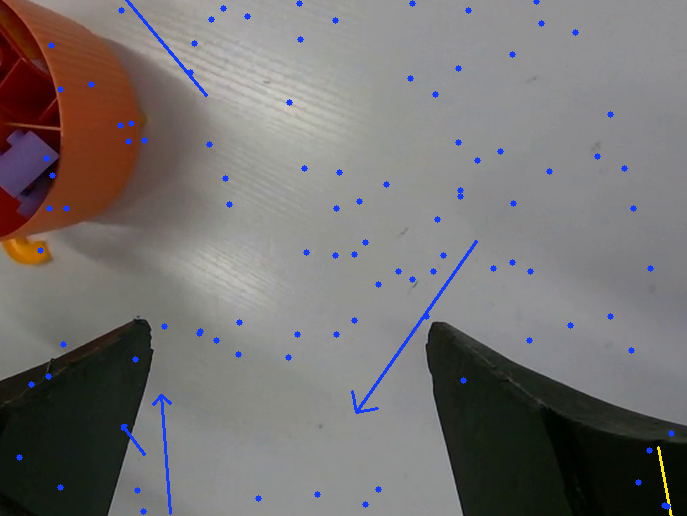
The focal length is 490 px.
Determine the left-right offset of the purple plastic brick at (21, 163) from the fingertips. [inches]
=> 5.6 inches left
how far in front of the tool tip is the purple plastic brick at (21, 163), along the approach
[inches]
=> 4.7 inches
